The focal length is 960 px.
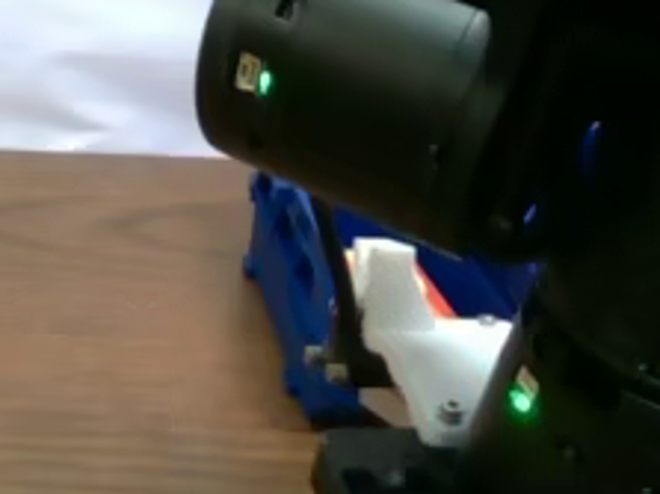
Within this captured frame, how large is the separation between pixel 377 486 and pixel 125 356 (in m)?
0.229

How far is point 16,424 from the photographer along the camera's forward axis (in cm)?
36.6

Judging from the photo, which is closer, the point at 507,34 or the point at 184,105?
the point at 507,34

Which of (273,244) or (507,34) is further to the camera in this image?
(273,244)

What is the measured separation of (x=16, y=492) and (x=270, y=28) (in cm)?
22.8

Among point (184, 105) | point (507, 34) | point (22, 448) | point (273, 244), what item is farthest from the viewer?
point (184, 105)

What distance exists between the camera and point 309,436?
39.6cm

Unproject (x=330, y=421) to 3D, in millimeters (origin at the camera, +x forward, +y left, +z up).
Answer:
(406, 1, -73)

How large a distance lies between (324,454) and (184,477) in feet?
0.495

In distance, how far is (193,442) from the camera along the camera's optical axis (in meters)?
0.378

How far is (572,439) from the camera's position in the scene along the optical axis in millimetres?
184

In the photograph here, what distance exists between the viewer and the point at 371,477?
0.718 ft

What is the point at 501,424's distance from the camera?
0.200m

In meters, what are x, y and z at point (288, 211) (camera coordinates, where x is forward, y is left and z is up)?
(0.421, 0.019, 0.015)

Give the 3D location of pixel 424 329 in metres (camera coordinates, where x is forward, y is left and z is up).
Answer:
(0.266, -0.024, -0.023)

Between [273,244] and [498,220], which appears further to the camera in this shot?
[273,244]

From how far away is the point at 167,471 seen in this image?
360mm

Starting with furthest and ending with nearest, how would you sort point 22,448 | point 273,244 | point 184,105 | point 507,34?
point 184,105, point 273,244, point 22,448, point 507,34

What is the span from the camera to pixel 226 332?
45.4 cm

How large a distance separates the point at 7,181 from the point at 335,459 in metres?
0.397

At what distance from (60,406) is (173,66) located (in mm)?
276

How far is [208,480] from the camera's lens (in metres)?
0.360

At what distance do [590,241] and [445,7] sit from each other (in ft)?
0.157
